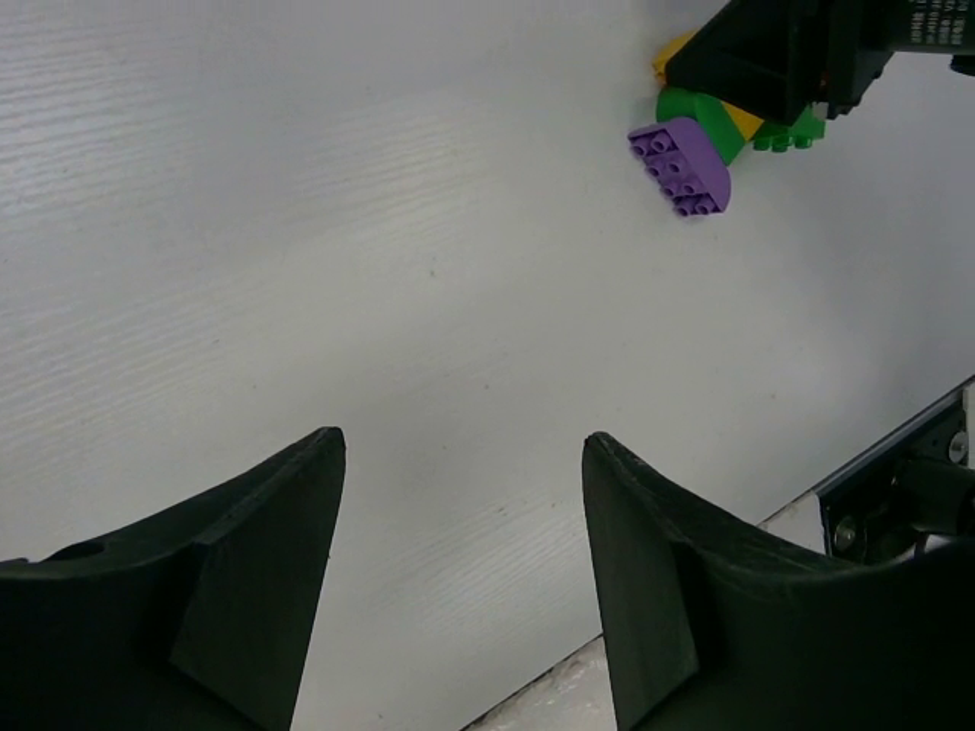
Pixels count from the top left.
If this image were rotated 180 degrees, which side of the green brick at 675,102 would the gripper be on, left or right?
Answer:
right
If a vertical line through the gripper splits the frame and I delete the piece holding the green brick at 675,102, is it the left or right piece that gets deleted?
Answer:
right
